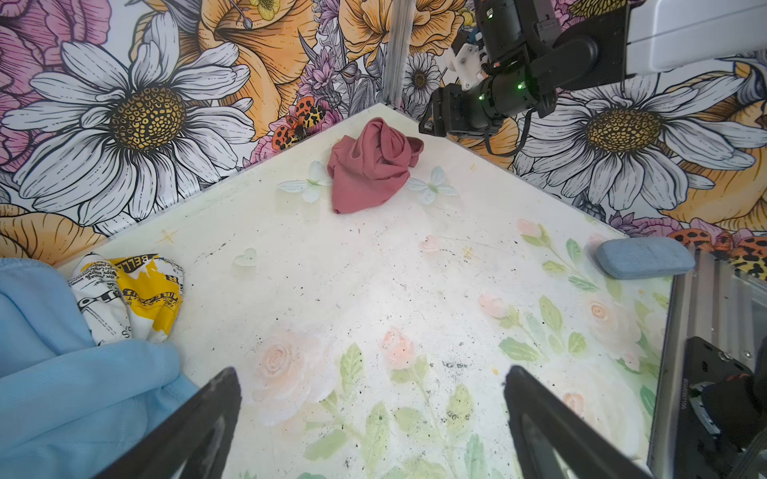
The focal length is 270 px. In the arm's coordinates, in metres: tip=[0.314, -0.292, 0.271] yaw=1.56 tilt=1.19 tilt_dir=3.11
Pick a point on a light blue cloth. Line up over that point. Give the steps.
Light blue cloth: pixel (86, 398)
Going straight down, the gripper lands at: (356, 452)
Gap right in the image ≈ -0.228 m
Gap up in the image ≈ 0.028 m
Image right, in the arm's axes = (cos(yaw), sin(yaw)) = (cos(1.56), sin(1.56)) = (0.011, 1.000)
Image up, in the arm's axes = (-sin(yaw), cos(yaw)) = (-1.000, 0.011)
Move = gap right · image right + gap up · image up = -0.228 · (0.011, 1.000) + 0.028 · (-1.000, 0.011) = (-0.031, -0.228) m
Goal = tip + move = (0.314, -0.292) + (-0.031, -0.228) = (0.283, -0.520) m
Length of the move = √((-0.031)² + (-0.228)²) = 0.230 m
Lined up already (within 0.02 m)? 0.230 ≥ 0.02, so no
